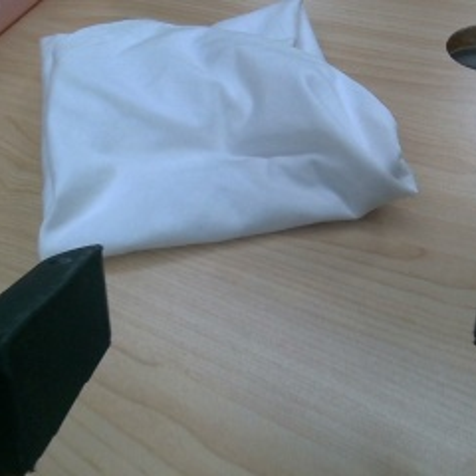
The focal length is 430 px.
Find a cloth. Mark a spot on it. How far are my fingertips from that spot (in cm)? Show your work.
Where the fingertips would meet: pixel (291, 262), depth ≈ 11.2 cm
Cloth: pixel (205, 127), depth ≈ 21.9 cm
Forward = object depth - fingertip depth = 21.9 - 11.2 = 10.7 cm
Right of the fingertips ≈ -3.5 cm
Down from the fingertips ≈ -6.2 cm
Total distance = √(forward² + right² + down²) = √(10.7² + (-3.5)² + (-6.2)²) = 12.9 cm
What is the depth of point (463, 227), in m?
0.197
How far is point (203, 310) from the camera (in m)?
0.190
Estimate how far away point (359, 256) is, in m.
0.195
